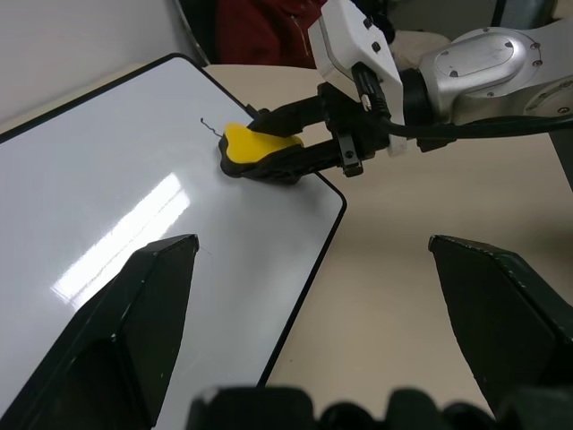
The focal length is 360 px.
Prompt: How far does the eraser lie from the point of view of this shot (m)? Roughly is fine. Leave out the unit.
Response: 0.26

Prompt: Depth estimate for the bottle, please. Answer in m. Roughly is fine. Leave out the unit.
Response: no bottle in view

